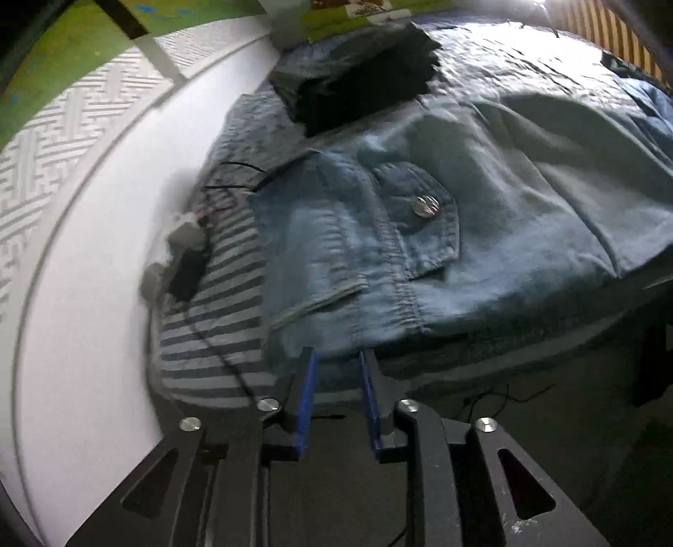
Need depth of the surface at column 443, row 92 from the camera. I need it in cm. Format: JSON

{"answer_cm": 26.7}

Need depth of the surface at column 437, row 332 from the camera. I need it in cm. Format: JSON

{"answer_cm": 12.8}

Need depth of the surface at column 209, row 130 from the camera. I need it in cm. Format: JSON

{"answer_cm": 53.5}

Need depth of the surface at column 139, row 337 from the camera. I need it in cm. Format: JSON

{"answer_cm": 32.3}

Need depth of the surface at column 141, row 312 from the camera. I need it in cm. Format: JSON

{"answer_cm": 33.4}

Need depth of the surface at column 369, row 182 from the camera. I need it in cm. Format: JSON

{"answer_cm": 18.9}

